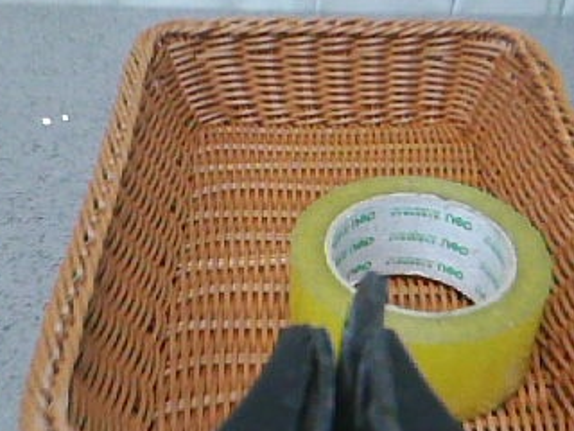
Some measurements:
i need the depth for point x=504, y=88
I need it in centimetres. Maybe 51.8 cm.
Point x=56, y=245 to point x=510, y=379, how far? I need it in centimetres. Roughly 24.8 cm in a straight line.
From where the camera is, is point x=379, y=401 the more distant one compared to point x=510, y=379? No.
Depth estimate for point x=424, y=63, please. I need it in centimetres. That's 54.2 cm.
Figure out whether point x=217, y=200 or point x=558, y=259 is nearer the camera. Point x=558, y=259, I think.
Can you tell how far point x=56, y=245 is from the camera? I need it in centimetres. Roughly 47.1 cm.
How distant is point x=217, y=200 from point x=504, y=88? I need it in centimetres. About 18.4 cm apart.
